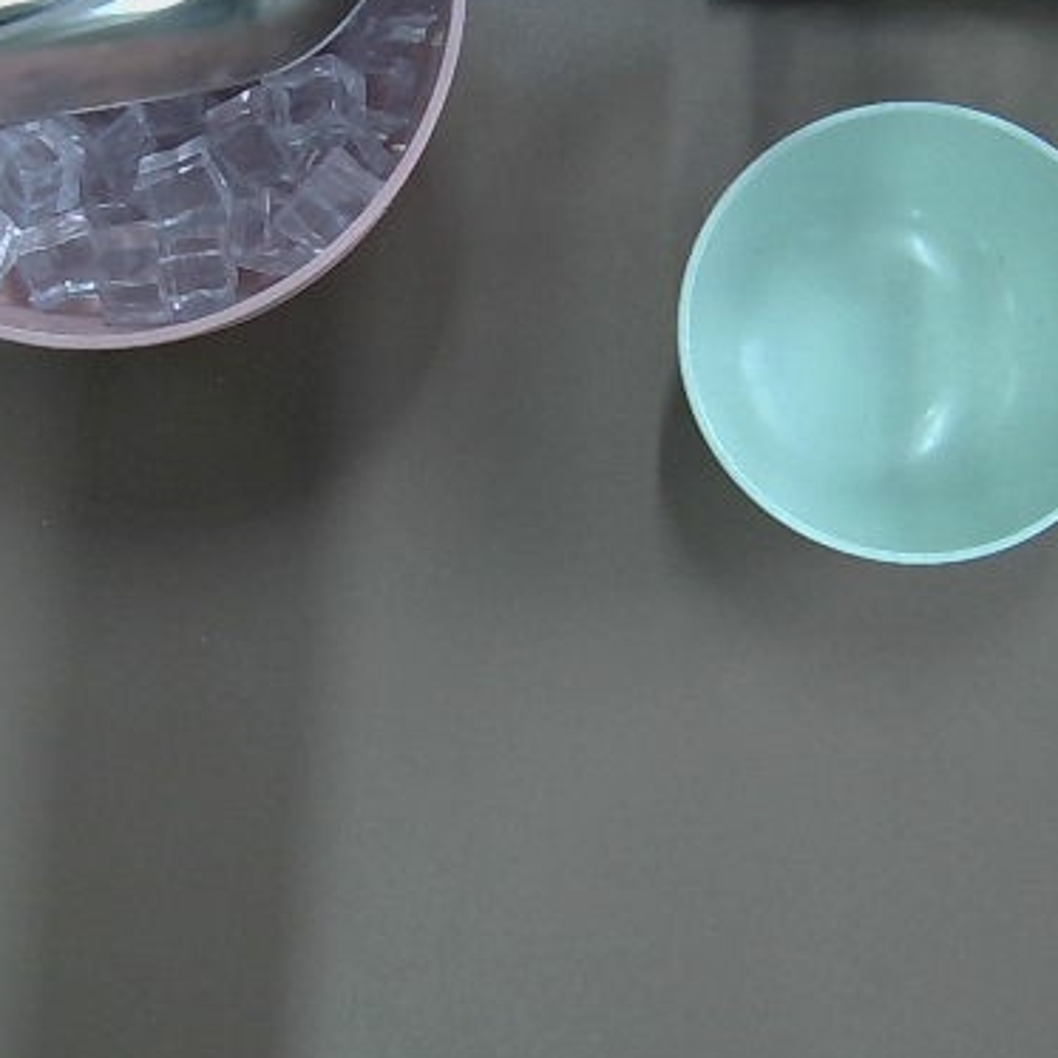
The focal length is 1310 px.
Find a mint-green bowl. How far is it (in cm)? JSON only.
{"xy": [917, 319], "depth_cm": 42.9}
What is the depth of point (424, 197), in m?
0.447
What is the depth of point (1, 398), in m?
0.445
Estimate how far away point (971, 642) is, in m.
0.429
